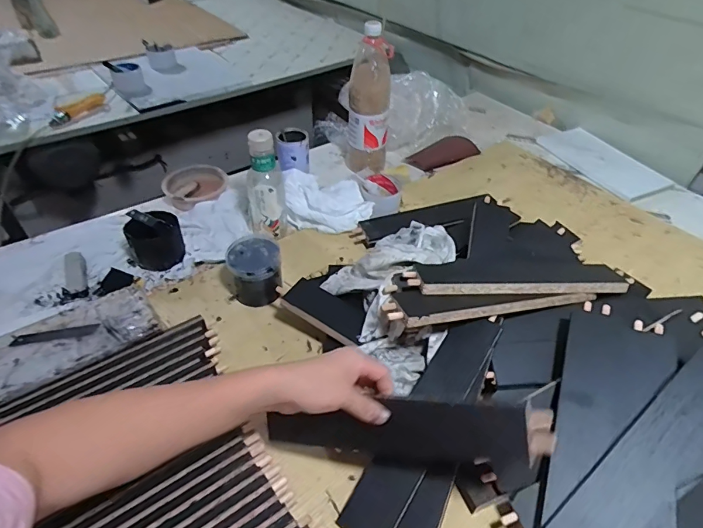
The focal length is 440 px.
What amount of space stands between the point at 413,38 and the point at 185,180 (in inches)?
41.28

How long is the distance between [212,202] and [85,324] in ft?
1.194

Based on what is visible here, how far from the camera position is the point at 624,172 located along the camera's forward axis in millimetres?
1039

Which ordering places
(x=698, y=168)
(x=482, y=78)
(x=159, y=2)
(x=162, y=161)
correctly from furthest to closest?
(x=159, y=2)
(x=162, y=161)
(x=482, y=78)
(x=698, y=168)

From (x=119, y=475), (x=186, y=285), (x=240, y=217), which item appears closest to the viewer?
(x=119, y=475)

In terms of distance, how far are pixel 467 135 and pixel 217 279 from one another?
29.30 inches

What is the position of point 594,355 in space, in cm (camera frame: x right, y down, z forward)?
(28.0, 10.6, 50.9)

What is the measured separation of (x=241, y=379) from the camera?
394 mm

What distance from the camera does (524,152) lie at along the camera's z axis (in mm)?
1097

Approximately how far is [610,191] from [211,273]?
33.27 inches

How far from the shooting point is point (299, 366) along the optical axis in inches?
16.71

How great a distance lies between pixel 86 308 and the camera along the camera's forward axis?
58.7 cm

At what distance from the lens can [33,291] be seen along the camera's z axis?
675mm

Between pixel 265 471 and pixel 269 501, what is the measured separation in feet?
0.110

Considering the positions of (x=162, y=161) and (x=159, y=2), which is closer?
(x=162, y=161)

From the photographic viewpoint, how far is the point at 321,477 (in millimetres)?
511

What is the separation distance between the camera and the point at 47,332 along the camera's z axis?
55.4 centimetres

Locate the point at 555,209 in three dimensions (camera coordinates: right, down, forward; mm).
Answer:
(419, -111, 906)

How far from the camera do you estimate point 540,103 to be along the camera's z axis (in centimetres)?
128.1

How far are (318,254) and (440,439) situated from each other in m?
0.404

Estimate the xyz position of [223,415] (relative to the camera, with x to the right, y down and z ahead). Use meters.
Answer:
(-0.113, 0.133, 0.389)

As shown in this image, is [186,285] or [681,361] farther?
[186,285]

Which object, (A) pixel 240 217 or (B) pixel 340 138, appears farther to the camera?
(B) pixel 340 138
